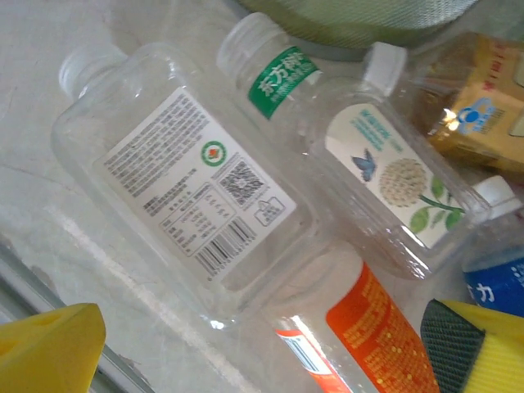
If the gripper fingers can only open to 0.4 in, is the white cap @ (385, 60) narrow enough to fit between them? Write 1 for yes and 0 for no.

0

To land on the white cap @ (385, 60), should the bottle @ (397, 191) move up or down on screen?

up

